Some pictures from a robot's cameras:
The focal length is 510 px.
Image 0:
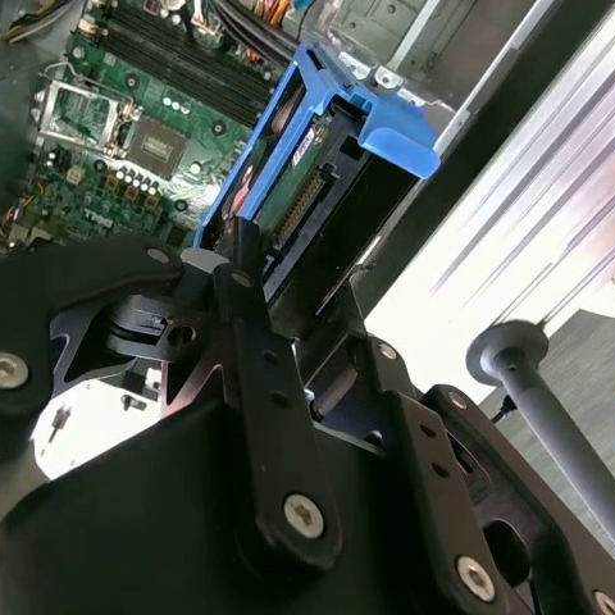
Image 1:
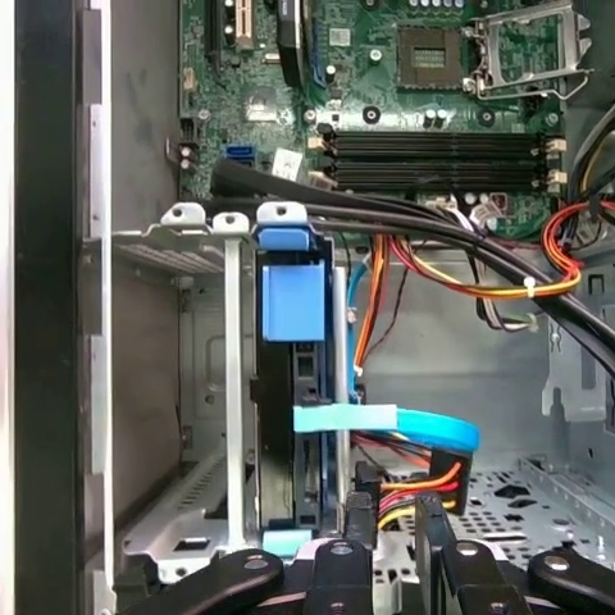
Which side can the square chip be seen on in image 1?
Right.
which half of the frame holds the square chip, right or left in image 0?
Left.
